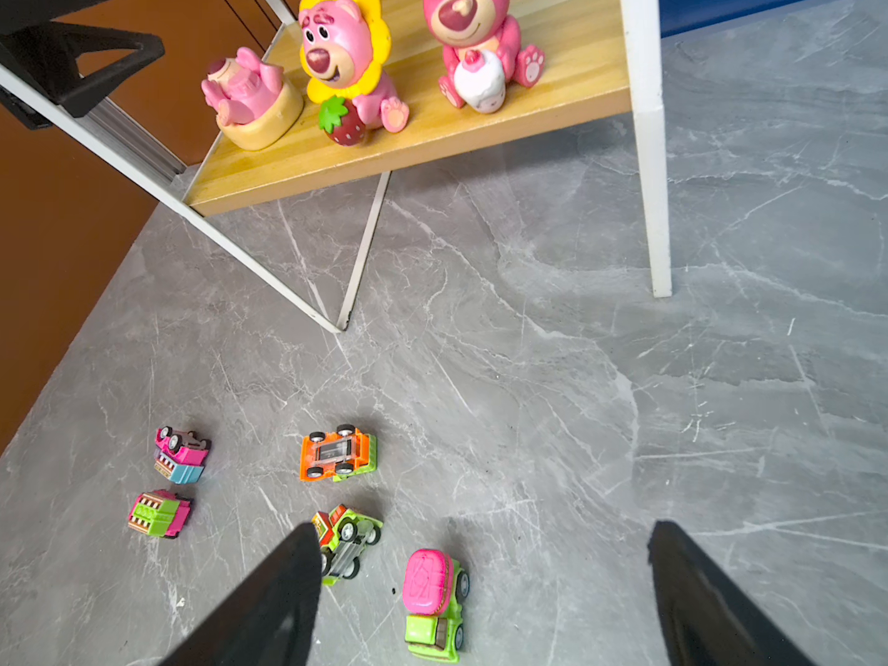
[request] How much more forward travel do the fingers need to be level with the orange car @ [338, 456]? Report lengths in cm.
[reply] 16.3cm
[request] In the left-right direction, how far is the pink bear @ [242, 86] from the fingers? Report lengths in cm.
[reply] left: 14.0cm
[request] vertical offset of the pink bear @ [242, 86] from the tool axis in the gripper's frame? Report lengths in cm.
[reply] up: 8.2cm
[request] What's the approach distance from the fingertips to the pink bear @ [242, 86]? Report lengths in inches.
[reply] 8.6in
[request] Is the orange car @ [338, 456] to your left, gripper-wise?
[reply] yes
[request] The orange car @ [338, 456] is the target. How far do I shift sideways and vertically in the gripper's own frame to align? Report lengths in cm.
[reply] left: 10.2cm / down: 14.2cm
